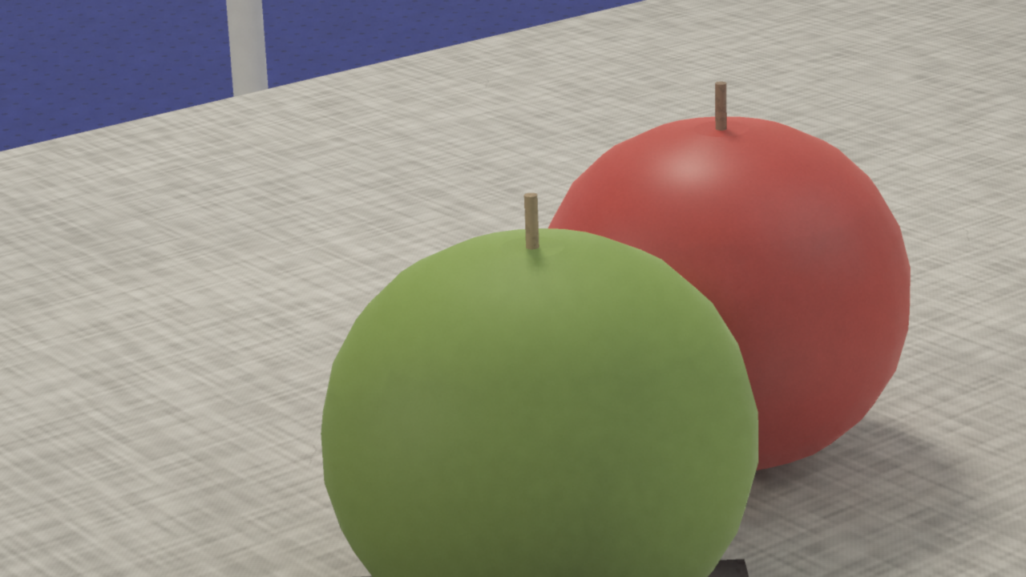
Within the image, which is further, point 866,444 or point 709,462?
point 866,444

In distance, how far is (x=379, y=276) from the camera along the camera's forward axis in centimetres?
68.5

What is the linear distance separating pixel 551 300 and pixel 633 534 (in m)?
0.044

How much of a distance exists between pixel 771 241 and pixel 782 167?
0.065 ft

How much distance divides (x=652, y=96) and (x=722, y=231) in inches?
12.84

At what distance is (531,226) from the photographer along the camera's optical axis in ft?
1.524

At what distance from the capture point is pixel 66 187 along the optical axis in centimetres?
77.0

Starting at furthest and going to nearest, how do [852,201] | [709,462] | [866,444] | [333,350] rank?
[333,350], [866,444], [852,201], [709,462]

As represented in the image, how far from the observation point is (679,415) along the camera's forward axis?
1.468ft

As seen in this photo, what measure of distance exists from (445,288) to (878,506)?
0.130m

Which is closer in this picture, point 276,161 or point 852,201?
point 852,201

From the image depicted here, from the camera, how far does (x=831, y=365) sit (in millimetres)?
523

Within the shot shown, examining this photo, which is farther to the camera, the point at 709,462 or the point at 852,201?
the point at 852,201

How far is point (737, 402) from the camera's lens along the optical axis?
1.515ft

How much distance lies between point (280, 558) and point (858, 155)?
0.305 metres

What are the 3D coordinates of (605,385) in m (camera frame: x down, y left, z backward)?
(0.017, -0.016, -0.442)

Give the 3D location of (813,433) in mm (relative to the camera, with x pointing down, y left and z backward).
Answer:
(31, -63, -534)

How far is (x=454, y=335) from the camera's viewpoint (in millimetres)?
448

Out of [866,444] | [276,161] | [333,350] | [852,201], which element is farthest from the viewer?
[276,161]

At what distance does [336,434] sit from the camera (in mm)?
463

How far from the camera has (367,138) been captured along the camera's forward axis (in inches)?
31.76

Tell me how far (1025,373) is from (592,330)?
19.3cm

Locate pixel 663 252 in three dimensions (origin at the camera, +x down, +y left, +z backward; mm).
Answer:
(-7, -31, -519)
